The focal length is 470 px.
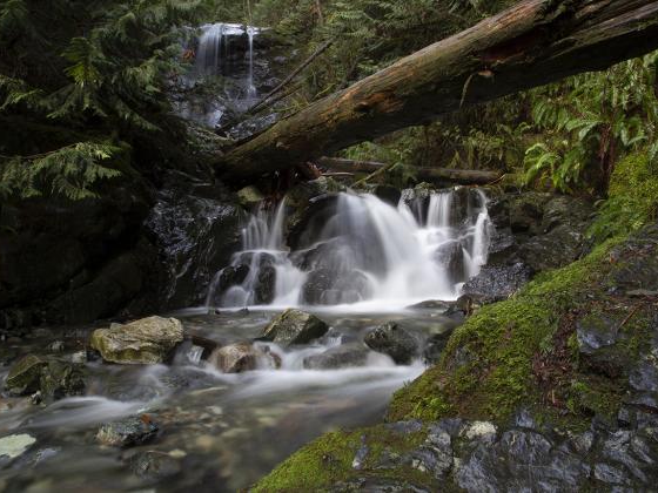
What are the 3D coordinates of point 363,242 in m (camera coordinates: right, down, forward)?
(0.74, -0.09, 9.78)

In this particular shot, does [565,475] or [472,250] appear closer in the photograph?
[565,475]

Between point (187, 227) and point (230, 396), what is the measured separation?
4311mm

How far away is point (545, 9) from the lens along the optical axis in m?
4.19

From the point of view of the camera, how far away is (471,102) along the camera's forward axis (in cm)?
535

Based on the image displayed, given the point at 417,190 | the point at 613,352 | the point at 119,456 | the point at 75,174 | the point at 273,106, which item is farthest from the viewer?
the point at 273,106

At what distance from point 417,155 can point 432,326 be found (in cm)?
784

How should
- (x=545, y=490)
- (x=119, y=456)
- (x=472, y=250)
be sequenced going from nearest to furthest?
(x=545, y=490)
(x=119, y=456)
(x=472, y=250)

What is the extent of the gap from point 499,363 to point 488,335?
223mm

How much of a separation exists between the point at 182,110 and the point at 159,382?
37.6 feet

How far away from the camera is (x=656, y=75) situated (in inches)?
271

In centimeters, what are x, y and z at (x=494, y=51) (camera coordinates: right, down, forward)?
(169, -200, 468)

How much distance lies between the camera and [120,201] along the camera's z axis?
22.6 ft

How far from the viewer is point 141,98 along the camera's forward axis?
23.1 ft

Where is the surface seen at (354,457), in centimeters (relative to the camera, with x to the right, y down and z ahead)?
(11, 94, 207)

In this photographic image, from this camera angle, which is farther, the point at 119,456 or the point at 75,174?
the point at 75,174

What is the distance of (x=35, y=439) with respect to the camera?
3.70m

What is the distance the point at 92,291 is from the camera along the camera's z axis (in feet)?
22.1

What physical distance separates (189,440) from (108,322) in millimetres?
3785

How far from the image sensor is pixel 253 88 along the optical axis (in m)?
19.1

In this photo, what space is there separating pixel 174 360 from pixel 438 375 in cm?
358

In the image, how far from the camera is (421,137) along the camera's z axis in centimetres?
1287

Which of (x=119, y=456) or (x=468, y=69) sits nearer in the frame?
(x=119, y=456)
